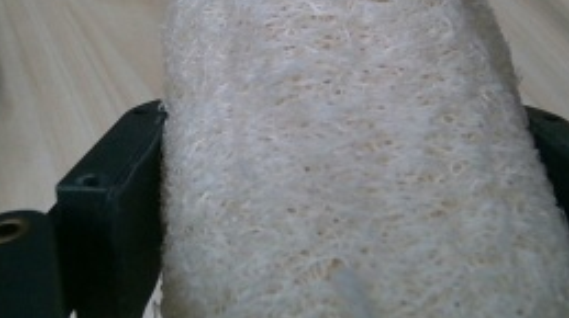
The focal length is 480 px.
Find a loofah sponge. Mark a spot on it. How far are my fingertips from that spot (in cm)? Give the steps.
Where the fingertips would meet: at (329, 121), depth ≈ 11.2 cm
Loofah sponge: at (367, 235), depth ≈ 5.8 cm
Ahead = object depth - fingertip depth = 5.8 - 11.2 = -5.4 cm
Right of the fingertips ≈ 0.1 cm
Down from the fingertips ≈ 1.1 cm
Straight-line distance = sqrt(ahead^2 + right^2 + down^2) = sqrt((-5.4)^2 + 0.1^2 + 1.1^2) = 5.5 cm
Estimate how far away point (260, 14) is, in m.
0.077
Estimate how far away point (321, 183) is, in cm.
6.2
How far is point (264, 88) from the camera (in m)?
0.071
